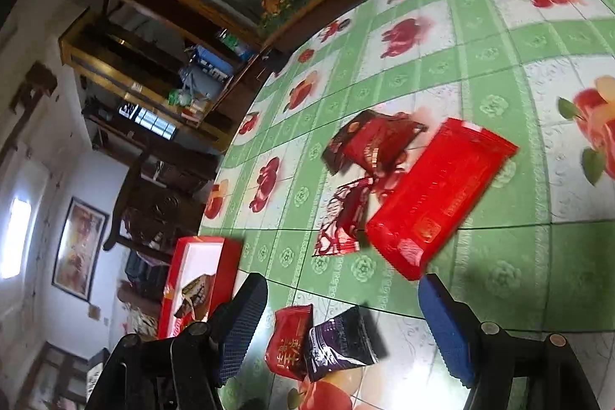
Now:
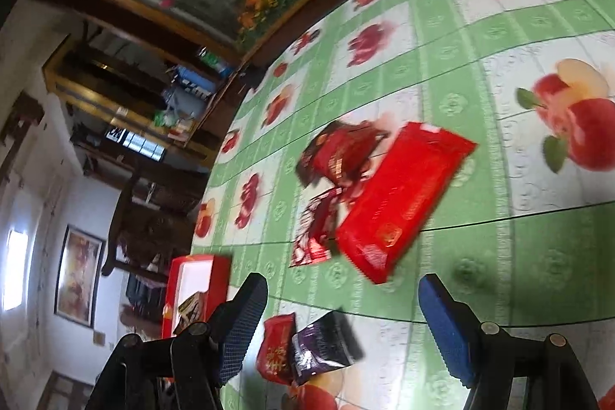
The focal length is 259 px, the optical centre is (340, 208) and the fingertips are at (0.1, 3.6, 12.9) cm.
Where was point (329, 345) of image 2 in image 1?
[351, 341]
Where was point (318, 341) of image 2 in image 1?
[340, 337]
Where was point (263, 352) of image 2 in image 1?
[274, 344]
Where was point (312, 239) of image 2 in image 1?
[340, 229]
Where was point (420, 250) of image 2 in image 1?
[457, 249]
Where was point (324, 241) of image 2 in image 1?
[353, 231]
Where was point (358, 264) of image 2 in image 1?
[389, 259]
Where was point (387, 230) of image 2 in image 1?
[425, 225]
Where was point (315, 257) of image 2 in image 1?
[342, 247]
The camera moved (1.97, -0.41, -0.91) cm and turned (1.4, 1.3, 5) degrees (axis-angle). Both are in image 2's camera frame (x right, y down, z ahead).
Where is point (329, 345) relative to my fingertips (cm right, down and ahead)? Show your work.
Same point in image 1: (351, 341)
Lens distortion: too large to triangulate
Estimated depth ≈ 16.4 cm
Right of the camera ≈ -0.8 cm
Down from the camera ≈ 9.6 cm
From the fingertips = (right, down, depth) - fingertips = (-0.8, 9.6, 16.4) - (0.1, 3.6, 12.9) = (-0.9, 6.0, 3.5) cm
Is that point where the fingertips would close? no
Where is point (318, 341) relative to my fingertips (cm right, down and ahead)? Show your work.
Same point in image 1: (340, 337)
Lens distortion: too large to triangulate
Estimated depth ≈ 16.9 cm
Right of the camera ≈ -1.6 cm
Down from the camera ≈ 9.6 cm
From the fingertips = (right, down, depth) - fingertips = (-1.6, 9.6, 16.9) - (0.1, 3.6, 12.9) = (-1.7, 6.0, 4.0) cm
Is that point where the fingertips would close? no
